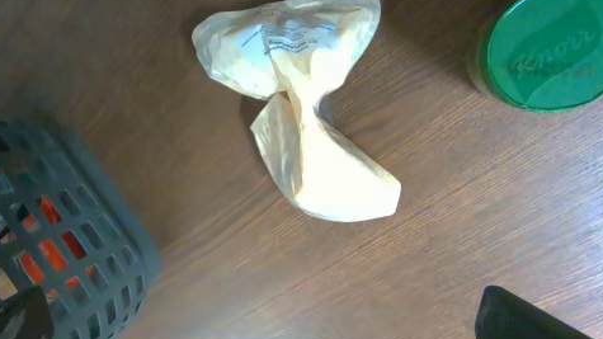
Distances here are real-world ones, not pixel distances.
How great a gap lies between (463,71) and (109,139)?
33.0 centimetres

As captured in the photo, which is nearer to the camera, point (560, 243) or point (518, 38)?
point (518, 38)

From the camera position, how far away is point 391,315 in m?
0.373

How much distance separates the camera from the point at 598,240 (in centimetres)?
32.0

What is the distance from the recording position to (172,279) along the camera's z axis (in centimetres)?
42.4

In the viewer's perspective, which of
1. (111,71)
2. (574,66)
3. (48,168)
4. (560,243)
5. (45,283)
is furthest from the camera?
(111,71)

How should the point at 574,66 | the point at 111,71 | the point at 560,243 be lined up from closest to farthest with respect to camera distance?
1. the point at 574,66
2. the point at 560,243
3. the point at 111,71

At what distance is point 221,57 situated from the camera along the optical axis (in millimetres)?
295

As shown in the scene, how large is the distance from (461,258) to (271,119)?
19.1 centimetres

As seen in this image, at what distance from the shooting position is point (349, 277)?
14.73 inches

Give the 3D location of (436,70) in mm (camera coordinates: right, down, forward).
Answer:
(101, -75, 318)

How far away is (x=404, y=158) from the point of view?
0.338 metres

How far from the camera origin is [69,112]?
0.408 m

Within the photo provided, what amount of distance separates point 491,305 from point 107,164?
40.1 cm

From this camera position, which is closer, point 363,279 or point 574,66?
point 574,66

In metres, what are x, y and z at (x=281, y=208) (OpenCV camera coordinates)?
(-0.019, 0.035, 0.375)

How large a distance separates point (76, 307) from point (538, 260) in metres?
0.350

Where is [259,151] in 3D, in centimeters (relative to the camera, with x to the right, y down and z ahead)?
(-3.8, -1.6, 36.7)

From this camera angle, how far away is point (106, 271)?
336 mm

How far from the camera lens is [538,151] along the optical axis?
1.032 feet

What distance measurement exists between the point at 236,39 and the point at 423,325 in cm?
28.3

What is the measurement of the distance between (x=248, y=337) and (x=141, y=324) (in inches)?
5.04

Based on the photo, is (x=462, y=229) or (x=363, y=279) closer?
(x=462, y=229)
